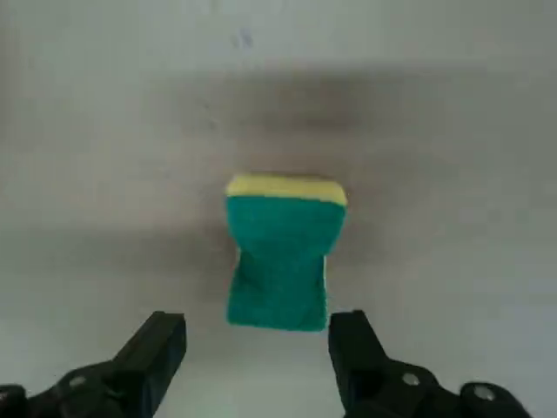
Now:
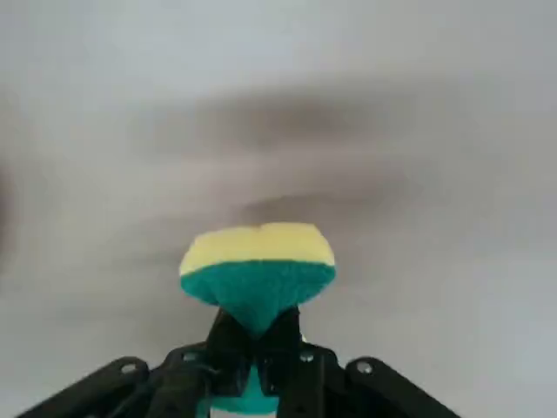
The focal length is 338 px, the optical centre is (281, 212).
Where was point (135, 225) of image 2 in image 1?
[112, 121]
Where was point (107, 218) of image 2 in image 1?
[84, 108]
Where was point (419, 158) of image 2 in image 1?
[415, 86]
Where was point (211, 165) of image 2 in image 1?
[196, 62]
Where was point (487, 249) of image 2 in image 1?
[471, 199]
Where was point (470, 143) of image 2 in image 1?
[471, 77]
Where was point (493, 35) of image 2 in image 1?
out of view
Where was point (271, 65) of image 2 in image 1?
out of view
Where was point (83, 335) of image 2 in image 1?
[53, 233]
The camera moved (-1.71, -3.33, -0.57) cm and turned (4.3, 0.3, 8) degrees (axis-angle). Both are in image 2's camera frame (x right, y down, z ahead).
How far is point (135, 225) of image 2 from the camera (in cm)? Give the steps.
In image 1: (112, 121)
Lens distortion: small
Corrected for the turn = (112, 121) rotated by (-4.3, -0.3, -8) degrees = (103, 171)
Disparity in y = 171 − 225 = -54 px
Pixels from centre = 171 − 212 = -41 px
Depth = (focal length × move down − pixels from centre × move ahead) ÷ disparity = (338 × (-3.33) − (-41) × (-0.57)) ÷ (-54) = (-1125.54 − 23.37) ÷ (-54) = -1148.91 ÷ (-54) = 21.3 cm
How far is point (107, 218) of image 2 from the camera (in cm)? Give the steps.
In image 1: (84, 108)
Lens distortion: small
Corrected for the turn = (84, 108) rotated by (-4.3, -0.3, -8) degrees = (74, 163)
Disparity in y = 163 − 218 = -55 px
Pixels from centre = 163 − 212 = -49 px
Depth = (focal length × move down − pixels from centre × move ahead) ÷ disparity = (338 × (-3.33) − (-49) × (-0.57)) ÷ (-55) = (-1125.54 − 27.93) ÷ (-55) = -1153.47 ÷ (-55) = 21.0 cm
